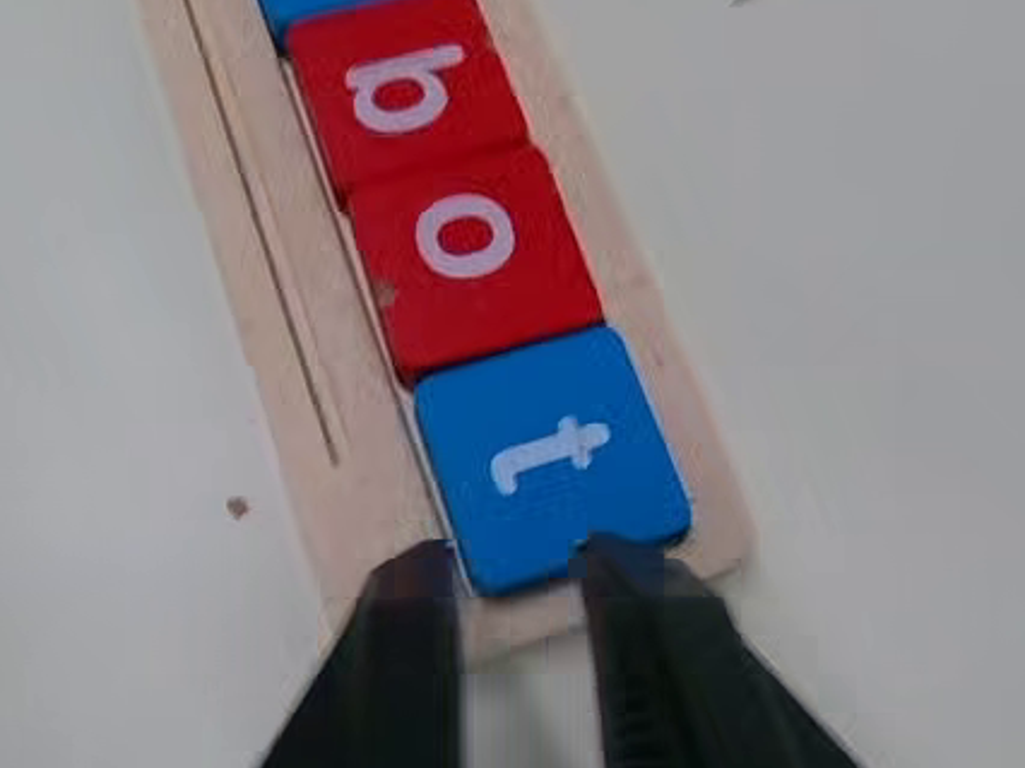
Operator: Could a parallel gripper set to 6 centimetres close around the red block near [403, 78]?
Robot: yep
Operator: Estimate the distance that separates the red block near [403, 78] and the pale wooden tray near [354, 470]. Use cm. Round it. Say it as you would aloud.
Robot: six centimetres
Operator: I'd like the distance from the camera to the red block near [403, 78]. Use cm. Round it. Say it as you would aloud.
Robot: fourteen centimetres
